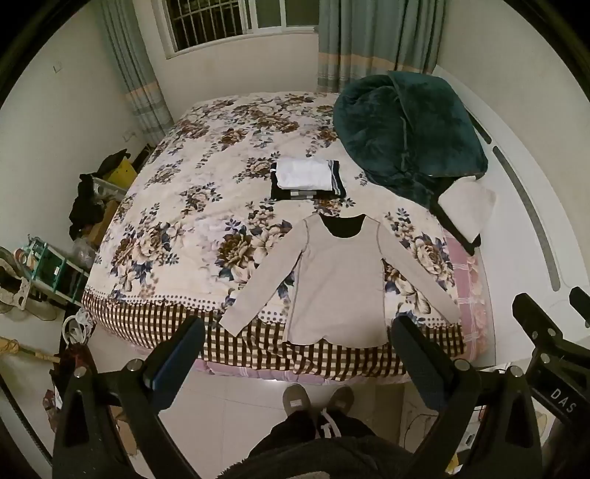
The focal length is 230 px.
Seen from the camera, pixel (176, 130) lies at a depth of 112.4 centimeters.
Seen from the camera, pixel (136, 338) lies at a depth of 56.1 centimeters.
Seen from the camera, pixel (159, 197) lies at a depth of 82.2 centimeters.
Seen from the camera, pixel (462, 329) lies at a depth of 51.6 centimeters.
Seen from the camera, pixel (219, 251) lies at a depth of 67.2 centimeters.
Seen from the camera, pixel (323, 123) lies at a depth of 102.4 centimeters.
